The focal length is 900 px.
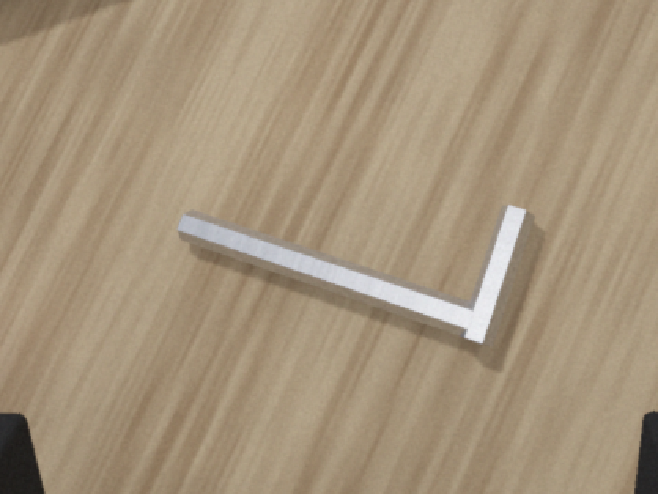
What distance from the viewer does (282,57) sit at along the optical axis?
7.01 inches

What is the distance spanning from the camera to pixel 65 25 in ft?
0.636

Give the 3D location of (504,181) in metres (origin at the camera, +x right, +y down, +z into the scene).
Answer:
(0.032, -0.012, 0.161)

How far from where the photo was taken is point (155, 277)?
17.8 centimetres

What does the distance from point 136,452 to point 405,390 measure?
5.2 cm

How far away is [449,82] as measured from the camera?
0.548 ft

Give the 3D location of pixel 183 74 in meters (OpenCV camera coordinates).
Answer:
(-0.029, -0.035, 0.184)

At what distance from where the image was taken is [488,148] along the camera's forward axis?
0.163 m

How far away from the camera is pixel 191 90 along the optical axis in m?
0.183

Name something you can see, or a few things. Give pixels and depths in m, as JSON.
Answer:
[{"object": "hex key", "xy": [377, 283], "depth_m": 0.159}]

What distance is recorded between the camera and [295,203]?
17.2 cm

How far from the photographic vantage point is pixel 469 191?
0.163 m
